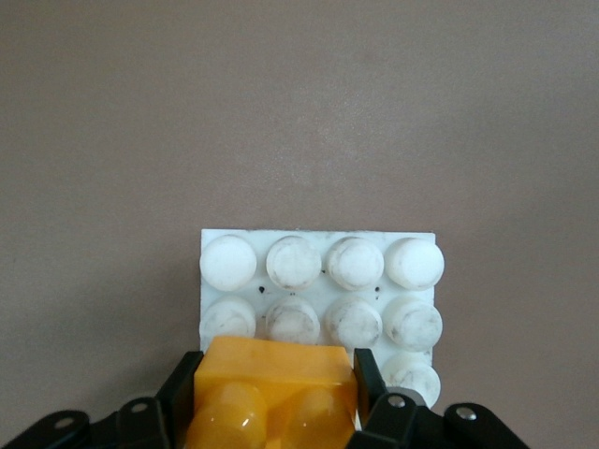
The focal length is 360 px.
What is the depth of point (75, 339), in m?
0.188
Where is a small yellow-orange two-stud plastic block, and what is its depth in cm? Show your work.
Pixel: (265, 395)
Edge pixels: (195, 392), (357, 392)
Apparent span = 357 - 195 = 162 px
Real span ≈ 6.1 cm
Distance from the camera = focal length · real span / apparent span = 360 · 6.1 / 162 = 13.6 cm
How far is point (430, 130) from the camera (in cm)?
20.7
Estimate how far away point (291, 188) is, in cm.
19.9
